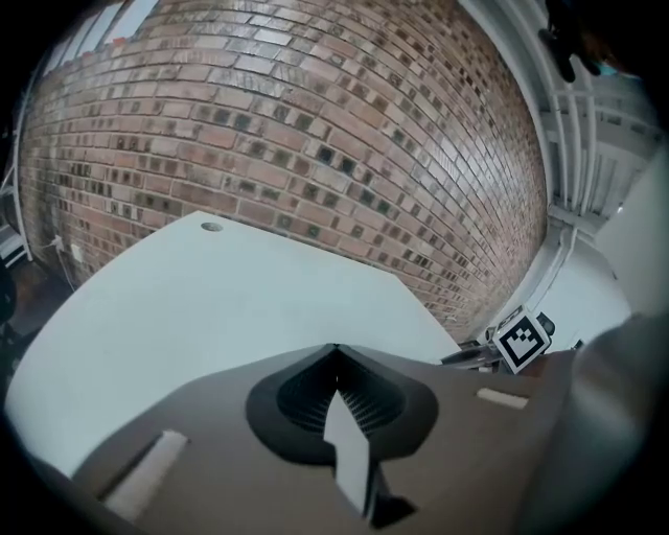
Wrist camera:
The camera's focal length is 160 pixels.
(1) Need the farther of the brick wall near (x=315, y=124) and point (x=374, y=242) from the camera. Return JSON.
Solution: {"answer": "point (x=374, y=242)"}
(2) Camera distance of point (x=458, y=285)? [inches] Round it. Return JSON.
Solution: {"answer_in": 38}
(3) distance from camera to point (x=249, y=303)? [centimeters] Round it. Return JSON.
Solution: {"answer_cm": 22}
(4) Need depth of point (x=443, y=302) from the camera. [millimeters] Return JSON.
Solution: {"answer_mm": 1009}
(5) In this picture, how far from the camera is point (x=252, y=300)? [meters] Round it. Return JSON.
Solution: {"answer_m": 0.22}
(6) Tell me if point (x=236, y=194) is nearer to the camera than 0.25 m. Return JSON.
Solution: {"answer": false}
